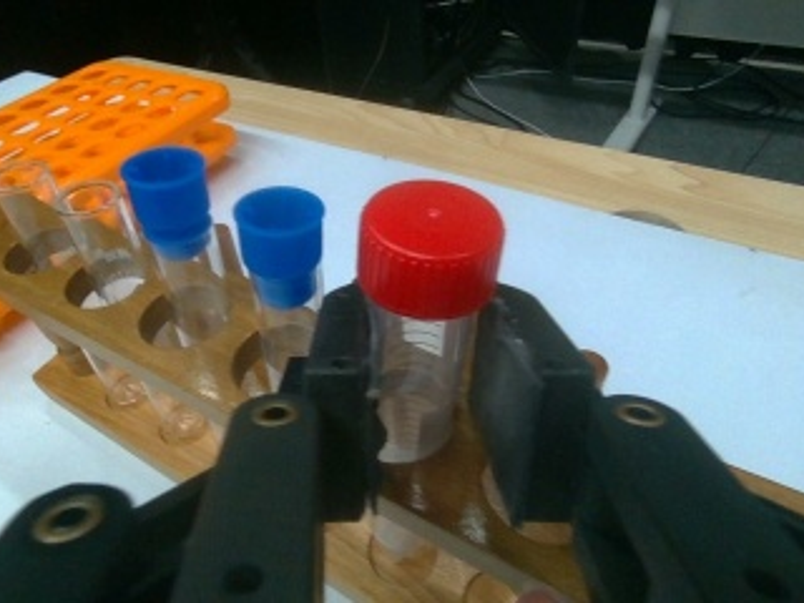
Q: Towing the blue cap at x=162, y=172 and the red cap at x=433, y=229 away from the lens together, is the blue cap at x=162, y=172 the trailing one? Return JSON.
A: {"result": "no"}
Q: Tapping the red cap at x=433, y=229 on its left side as the camera sees it: will that move the red cap at x=433, y=229 away from the blue cap at x=162, y=172? Return JSON.
A: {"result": "yes"}
Q: Taking error as where the robot ended minus where it should be, in image x increasing rightward: if it should be at the red cap at x=433, y=229 but ended at the blue cap at x=162, y=172, is the error positive or negative? Return JSON.
A: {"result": "negative"}
Q: Which of the red cap at x=433, y=229 or the blue cap at x=162, y=172 would a ball rolled straight from the camera at constant speed hit first, if aimed at each in turn? Return JSON.
A: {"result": "the red cap"}
